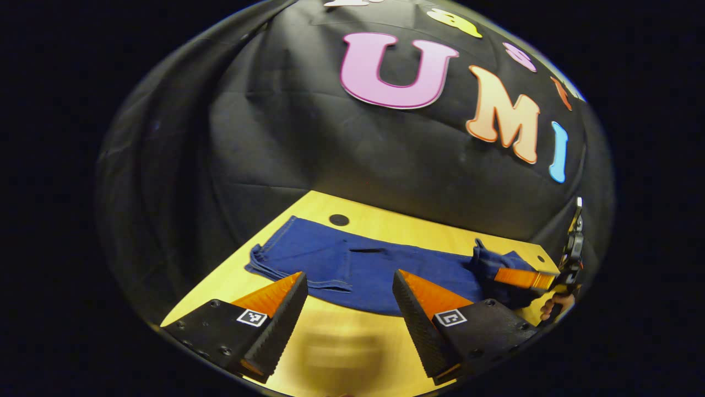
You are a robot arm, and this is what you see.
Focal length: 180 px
The surface at (x=427, y=178) from the surface at (x=331, y=172), distance? Round it. Write numbers in words. Answer: twenty-eight centimetres
Give me the depth of the surface at (x=427, y=178). Round it. Write numbers in words. Answer: forty-six centimetres
Please determine how far apart the surface at (x=432, y=147) and the surface at (x=418, y=294) are. Round it. Write numbers in words. Answer: forty-three centimetres
Which is farther from the spot the photo was taken from, the surface at (x=331, y=172) or the surface at (x=278, y=234)? Answer: the surface at (x=331, y=172)
am i right that the surface at (x=444, y=197) is further from camera than the surface at (x=418, y=294)
(Y/N) Answer: Y
